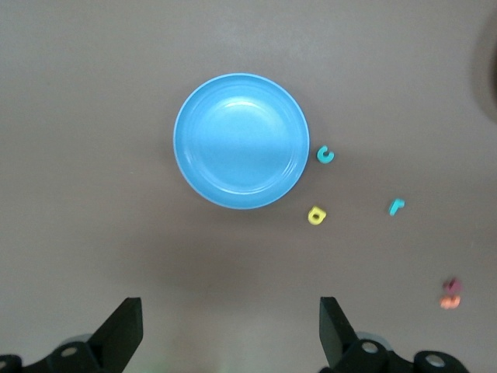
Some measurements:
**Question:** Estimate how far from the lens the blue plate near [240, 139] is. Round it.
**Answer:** 18 inches.

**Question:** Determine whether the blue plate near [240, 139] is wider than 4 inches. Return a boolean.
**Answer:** True

